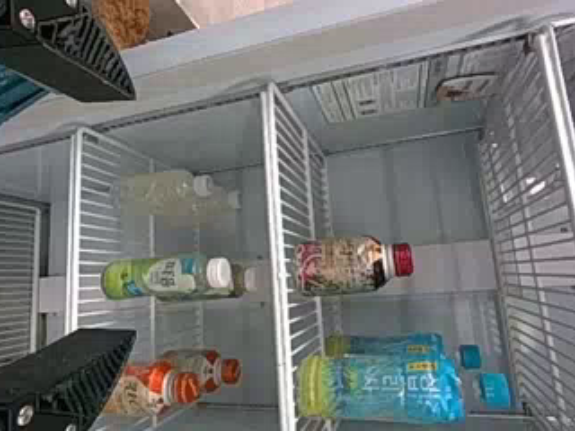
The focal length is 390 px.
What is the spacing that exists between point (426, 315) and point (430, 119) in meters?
0.334

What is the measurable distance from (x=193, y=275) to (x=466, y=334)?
0.471 m

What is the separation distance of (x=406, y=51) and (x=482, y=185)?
0.353 meters

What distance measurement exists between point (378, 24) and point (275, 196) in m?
0.200

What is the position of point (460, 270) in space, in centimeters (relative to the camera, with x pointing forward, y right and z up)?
(67.0, 29.4, -9.3)

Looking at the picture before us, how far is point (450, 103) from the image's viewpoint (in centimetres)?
56.7

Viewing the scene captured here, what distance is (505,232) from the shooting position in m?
0.593

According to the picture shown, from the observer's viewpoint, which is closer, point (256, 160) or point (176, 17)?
point (256, 160)

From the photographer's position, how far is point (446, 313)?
679 mm

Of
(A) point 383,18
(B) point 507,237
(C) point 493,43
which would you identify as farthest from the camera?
(B) point 507,237

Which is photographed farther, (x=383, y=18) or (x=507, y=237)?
(x=507, y=237)

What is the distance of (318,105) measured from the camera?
21.37 inches

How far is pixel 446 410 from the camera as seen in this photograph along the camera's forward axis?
1.236 ft

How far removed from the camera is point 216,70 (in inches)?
17.21

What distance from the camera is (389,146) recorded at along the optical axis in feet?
2.410

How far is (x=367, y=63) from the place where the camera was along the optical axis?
0.446m

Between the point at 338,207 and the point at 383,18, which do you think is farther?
the point at 338,207

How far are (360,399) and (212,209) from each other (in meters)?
0.358

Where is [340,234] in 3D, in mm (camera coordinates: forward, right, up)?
(749, 100, -36)

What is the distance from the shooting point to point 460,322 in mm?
671

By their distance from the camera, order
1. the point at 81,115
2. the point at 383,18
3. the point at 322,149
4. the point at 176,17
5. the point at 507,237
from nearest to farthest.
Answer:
the point at 383,18, the point at 81,115, the point at 507,237, the point at 322,149, the point at 176,17

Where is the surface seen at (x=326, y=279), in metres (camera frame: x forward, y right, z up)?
(0.445, 0.043, -0.072)

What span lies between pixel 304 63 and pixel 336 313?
45.2cm
